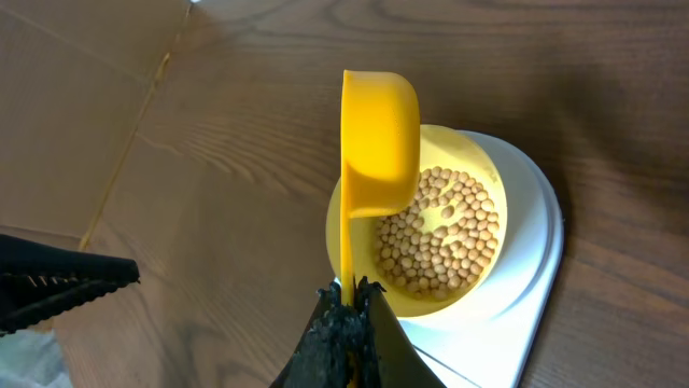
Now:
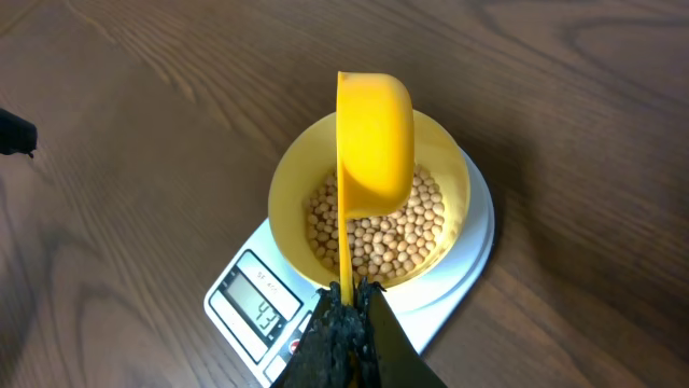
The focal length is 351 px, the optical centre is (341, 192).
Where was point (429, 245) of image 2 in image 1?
[490, 244]
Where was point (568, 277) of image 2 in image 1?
[668, 228]
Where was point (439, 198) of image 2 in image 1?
[485, 195]
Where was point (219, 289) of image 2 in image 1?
hidden
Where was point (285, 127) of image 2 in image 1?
[332, 175]
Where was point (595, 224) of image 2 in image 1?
[680, 159]
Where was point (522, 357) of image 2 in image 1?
[645, 332]
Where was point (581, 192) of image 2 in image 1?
[648, 130]
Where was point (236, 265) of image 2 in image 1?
hidden
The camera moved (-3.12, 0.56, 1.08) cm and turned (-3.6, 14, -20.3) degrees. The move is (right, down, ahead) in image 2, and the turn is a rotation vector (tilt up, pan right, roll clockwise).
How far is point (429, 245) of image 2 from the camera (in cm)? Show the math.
Match in image 1: (490, 244)
Lens distortion: small
Corrected for the turn = (490, 244) rotated by (3.6, -14, 20.3) degrees = (376, 250)
Parallax in x = 376 - 429 = -53 px
Pixels from centre = 376 - 341 = 35 px
Depth = (focal length * move right - pixels from centre * move ahead) / parallax = (351 * (-3.12) - 35 * 1.08) / (-53) = (-1095.12 - 37.8) / (-53) = -1132.92 / (-53) = 21.4 cm
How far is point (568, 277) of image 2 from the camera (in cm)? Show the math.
Match in image 1: (668, 228)
Lens distortion: small
Corrected for the turn = (668, 228) rotated by (3.6, -14, 20.3) degrees = (512, 281)
Parallax in x = 512 - 568 = -56 px
Pixels from centre = 512 - 341 = 171 px
Depth = (focal length * move right - pixels from centre * move ahead) / parallax = (351 * (-3.12) - 171 * 1.08) / (-56) = (-1095.12 - 184.68) / (-56) = -1279.8 / (-56) = 22.9 cm
